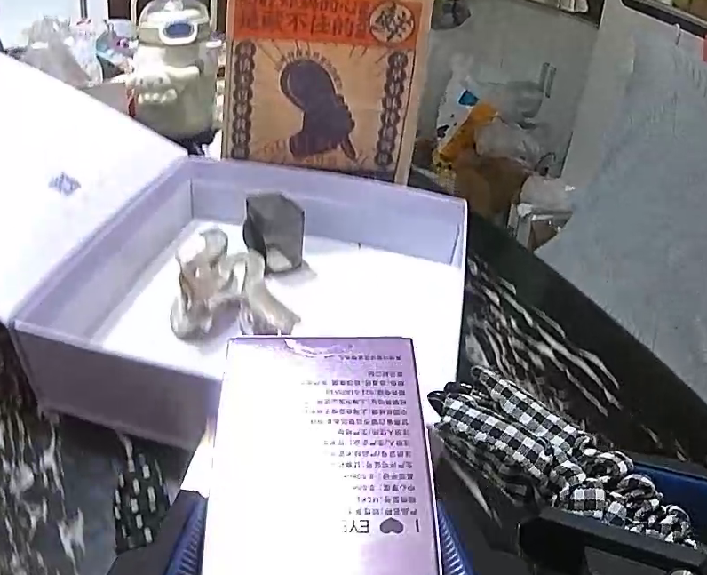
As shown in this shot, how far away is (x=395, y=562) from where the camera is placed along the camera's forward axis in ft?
0.326

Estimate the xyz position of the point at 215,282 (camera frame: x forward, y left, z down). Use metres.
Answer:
(0.315, 0.081, -0.004)

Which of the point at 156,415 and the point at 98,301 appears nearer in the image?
the point at 156,415

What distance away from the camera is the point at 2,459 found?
236 millimetres

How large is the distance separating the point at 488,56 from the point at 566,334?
2.185m

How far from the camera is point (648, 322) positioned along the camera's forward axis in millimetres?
788

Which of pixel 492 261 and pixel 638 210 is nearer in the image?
pixel 492 261

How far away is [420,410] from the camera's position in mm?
128

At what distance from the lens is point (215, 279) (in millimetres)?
316

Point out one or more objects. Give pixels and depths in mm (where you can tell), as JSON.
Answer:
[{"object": "small dark grey block", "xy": [272, 232], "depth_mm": 368}, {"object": "brown paper bag", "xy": [326, 63], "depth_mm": 388}, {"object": "open lilac box", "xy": [103, 330]}, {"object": "purple carton", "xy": [326, 507], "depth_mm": 107}]

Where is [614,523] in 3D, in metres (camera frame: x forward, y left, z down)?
(0.121, -0.070, 0.059)

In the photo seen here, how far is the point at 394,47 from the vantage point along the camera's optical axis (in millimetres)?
384

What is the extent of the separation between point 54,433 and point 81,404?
0.074ft

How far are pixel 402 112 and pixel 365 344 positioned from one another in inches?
12.35

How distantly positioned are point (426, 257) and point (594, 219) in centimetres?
57.6

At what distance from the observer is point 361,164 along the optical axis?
433 mm

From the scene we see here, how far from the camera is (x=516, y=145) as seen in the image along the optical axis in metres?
1.919

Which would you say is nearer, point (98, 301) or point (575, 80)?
point (98, 301)
